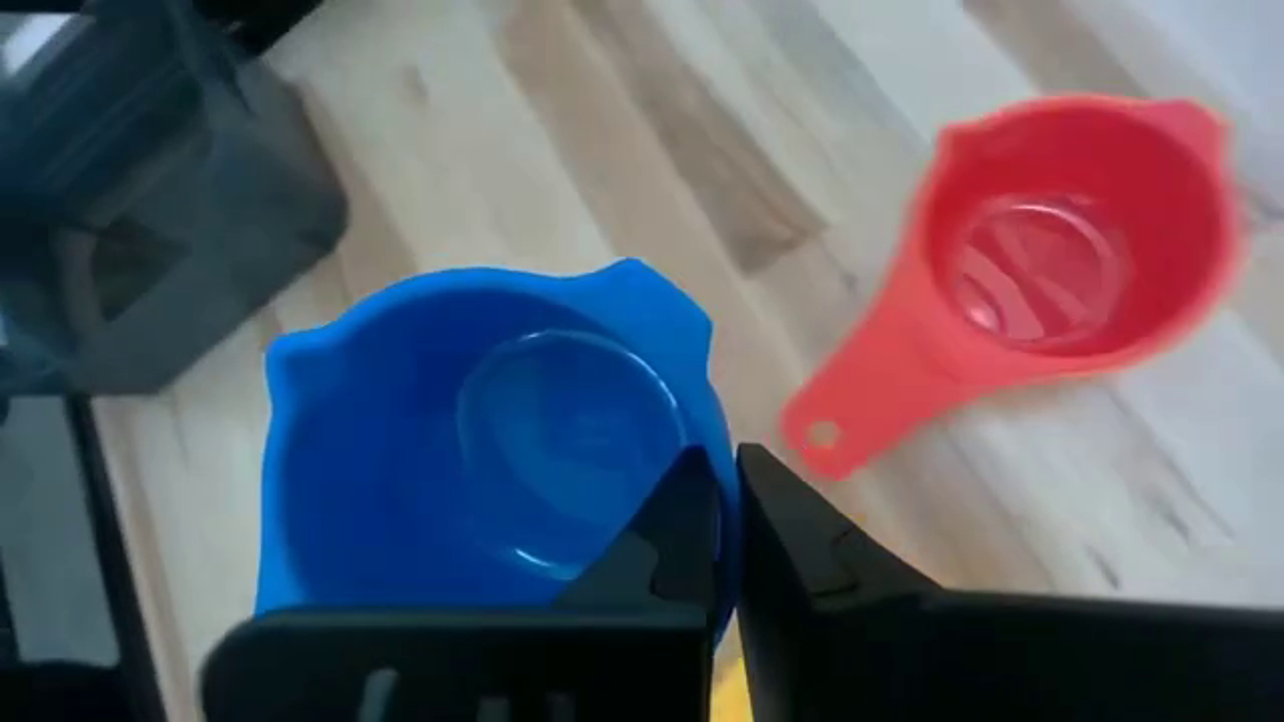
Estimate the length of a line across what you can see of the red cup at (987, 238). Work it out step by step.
Actual size ≈ 7.8 cm
Opposite edges: (944, 129), (1043, 379)
Size in pixels = √((1043 - 944)² + (379 - 129)²) = 269 px
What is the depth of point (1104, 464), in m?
0.216
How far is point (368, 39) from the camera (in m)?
0.352
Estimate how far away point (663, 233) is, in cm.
28.0
